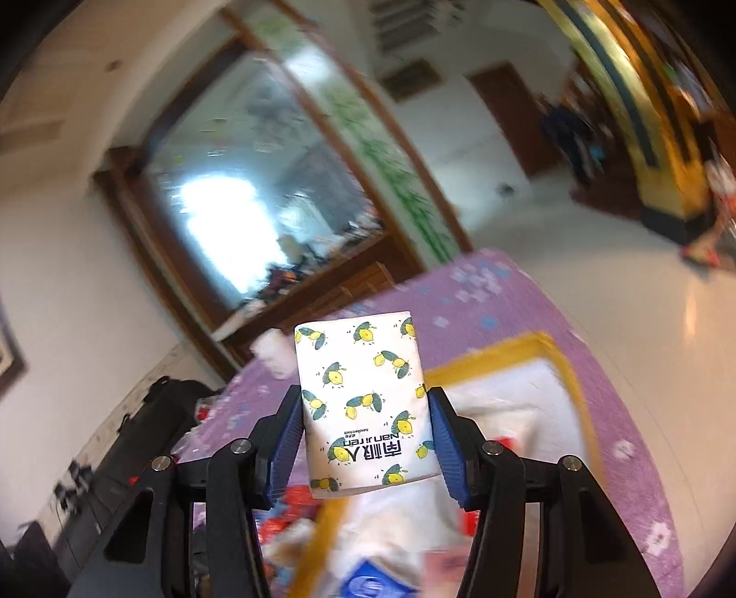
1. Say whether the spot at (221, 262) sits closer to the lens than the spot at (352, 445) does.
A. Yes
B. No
B.
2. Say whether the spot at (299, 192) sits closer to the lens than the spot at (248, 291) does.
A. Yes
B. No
A.
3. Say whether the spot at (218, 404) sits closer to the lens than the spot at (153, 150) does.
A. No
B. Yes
B.
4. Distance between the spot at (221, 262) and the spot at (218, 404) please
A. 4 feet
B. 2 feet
A.
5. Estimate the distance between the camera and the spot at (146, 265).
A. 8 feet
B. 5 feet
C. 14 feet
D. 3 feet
B.
